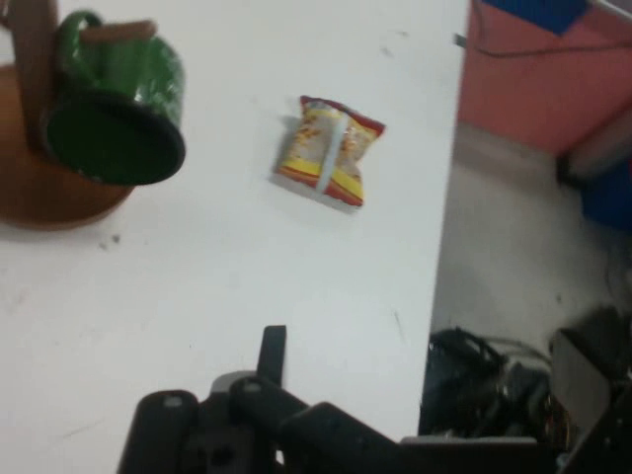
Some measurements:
> how far away is point x=544, y=112 from the camera in this shot
Measure in centimeters. A rough figure will do.
132 centimeters.
> hey which is further back, point x=13, y=318 or point x=287, y=34
Point x=287, y=34.
> Need to know if point x=22, y=244 is further from the camera than point x=538, y=80. True or false?
False.
> How far apart are point x=140, y=189 and point x=22, y=244 in real space, point to point in centimeters? A rough figure will do.
10 centimeters.
